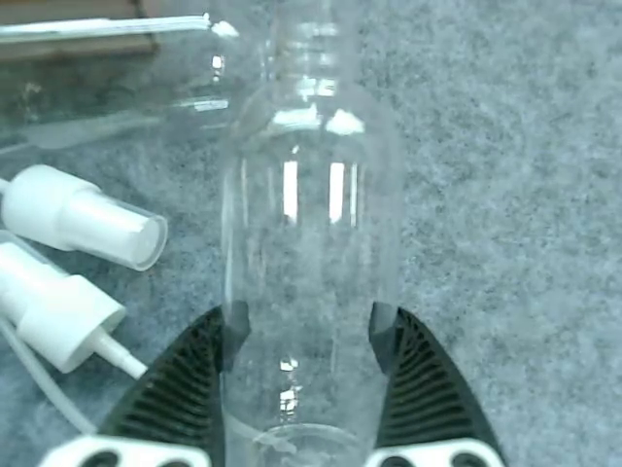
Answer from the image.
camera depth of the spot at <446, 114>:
6 inches
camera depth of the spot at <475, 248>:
6 inches
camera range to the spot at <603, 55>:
7 inches
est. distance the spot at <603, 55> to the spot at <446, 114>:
3 inches
